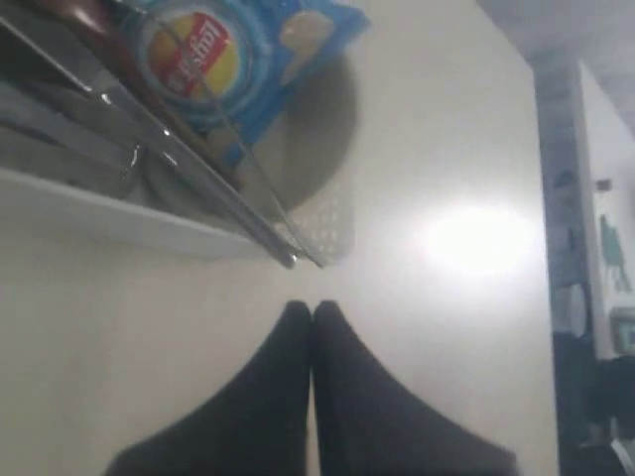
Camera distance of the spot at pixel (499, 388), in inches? Estimated at 24.2 inches.
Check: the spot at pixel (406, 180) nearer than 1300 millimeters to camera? yes
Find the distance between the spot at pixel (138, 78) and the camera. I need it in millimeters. 210 millimeters, roughly.
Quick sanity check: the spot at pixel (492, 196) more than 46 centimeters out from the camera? yes
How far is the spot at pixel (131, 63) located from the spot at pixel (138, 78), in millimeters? Straight line: 8 millimeters.
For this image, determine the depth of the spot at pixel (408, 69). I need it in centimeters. The spot at pixel (408, 69) sits about 57.2 centimeters away.
